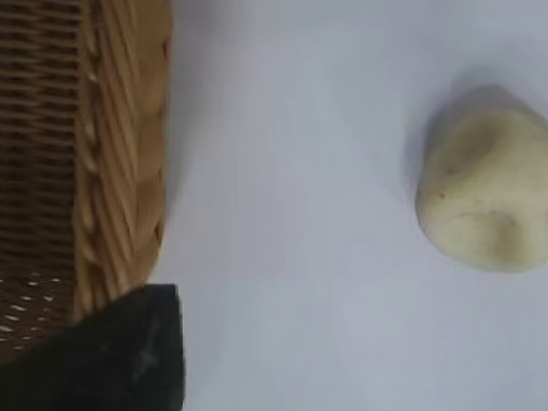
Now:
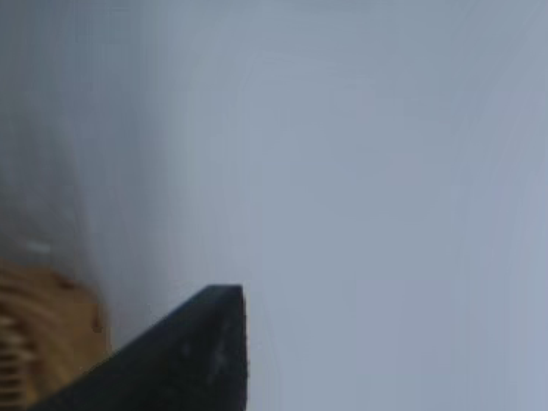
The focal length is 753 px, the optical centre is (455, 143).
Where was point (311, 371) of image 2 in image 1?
[373, 59]
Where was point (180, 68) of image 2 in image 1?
out of view
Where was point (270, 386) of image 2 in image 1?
[328, 72]
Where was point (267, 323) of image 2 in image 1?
[328, 1]
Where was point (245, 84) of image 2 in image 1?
out of view
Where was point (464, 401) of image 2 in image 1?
[537, 102]
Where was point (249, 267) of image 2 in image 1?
out of view
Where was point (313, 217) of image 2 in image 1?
out of view
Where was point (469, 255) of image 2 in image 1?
out of view
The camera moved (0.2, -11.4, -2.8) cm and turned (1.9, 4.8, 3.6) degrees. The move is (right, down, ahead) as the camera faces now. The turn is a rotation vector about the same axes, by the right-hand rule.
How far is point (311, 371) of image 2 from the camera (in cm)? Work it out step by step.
Match in image 1: (373, 59)
Lens distortion: small
Corrected for the turn = (373, 59) rotated by (-1.9, -4.8, -3.6) degrees = (304, 91)
Parallax in y = 91 − 371 = -280 px
Pixels from centre = 91 − 143 = -52 px
Depth = (focal length × move down − pixels from centre × move ahead) / parallax = (753 × (-11.4) − (-52) × (-2.8)) / (-280) = (-8584.2 − 145.6) / (-280) = -8729.8 / (-280) = 31.2 cm
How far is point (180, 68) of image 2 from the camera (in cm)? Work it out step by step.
Match in image 1: out of view, so can't triangulate
Estimated depth ≈ 30.1 cm
